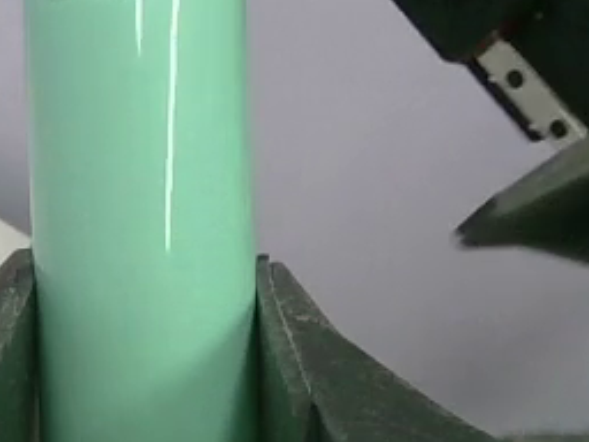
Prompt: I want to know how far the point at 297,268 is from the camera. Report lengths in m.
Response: 0.799 meters.

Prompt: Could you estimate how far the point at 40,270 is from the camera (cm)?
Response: Approximately 12.4 centimeters.

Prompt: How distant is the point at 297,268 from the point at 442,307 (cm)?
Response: Around 12.8 centimeters, point to point.

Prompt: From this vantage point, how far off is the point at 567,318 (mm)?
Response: About 786 millimeters.

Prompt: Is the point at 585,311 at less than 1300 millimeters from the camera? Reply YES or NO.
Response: YES.

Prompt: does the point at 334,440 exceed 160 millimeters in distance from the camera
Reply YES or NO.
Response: NO.

